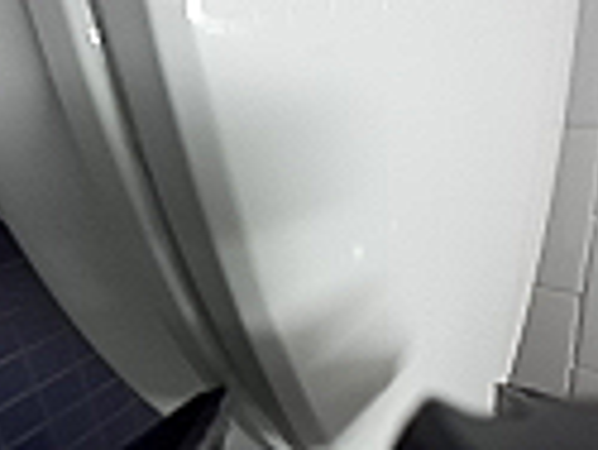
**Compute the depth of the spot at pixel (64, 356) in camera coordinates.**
52.9 cm.

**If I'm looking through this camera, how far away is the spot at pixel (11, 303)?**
47.7 cm.

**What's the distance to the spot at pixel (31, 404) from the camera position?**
50.2 cm.

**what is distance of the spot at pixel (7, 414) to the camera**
48.2 cm.

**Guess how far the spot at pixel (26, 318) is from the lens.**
49.0 cm.

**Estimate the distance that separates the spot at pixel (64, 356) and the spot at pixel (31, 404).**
6.4 cm.

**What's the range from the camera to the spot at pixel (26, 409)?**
49.8 cm.

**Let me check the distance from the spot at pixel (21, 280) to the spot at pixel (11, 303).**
2.9 cm.

